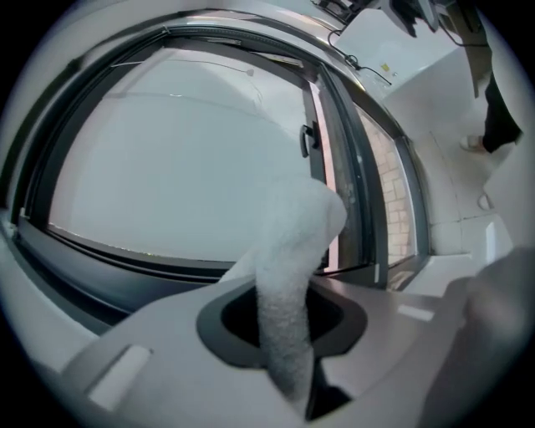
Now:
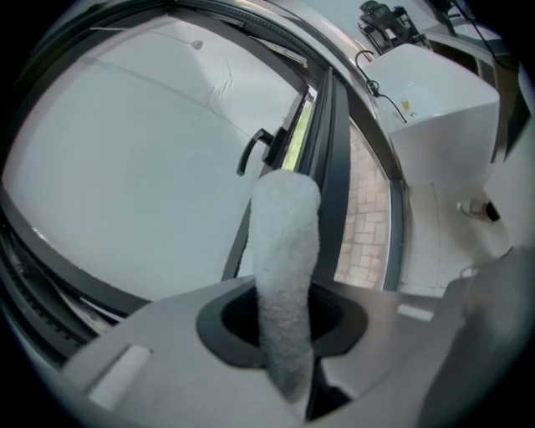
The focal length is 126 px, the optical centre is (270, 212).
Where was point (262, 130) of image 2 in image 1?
[304, 126]
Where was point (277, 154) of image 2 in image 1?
[318, 141]
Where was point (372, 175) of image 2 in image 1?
[377, 139]
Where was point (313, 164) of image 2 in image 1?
[355, 139]
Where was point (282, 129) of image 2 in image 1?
[313, 122]
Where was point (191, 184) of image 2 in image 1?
[276, 171]
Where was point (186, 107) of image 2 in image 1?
[245, 119]
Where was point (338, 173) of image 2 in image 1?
[366, 142]
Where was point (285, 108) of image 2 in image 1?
[301, 104]
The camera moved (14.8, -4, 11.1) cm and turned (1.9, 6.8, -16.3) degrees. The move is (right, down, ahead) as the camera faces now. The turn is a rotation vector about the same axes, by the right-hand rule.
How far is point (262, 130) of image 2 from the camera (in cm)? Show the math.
Same point in image 1: (304, 126)
Lens distortion: too large to triangulate
Depth: about 23.7 cm
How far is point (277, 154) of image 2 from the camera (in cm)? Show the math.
Same point in image 1: (318, 141)
Lens distortion: too large to triangulate
Depth: about 26.1 cm
